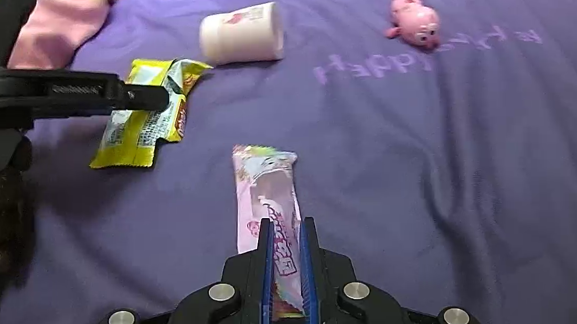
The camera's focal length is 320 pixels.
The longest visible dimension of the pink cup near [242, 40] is 0.08 m.
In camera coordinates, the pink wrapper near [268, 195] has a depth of 0.16 m.
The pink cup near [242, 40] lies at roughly 0.27 m from the camera.
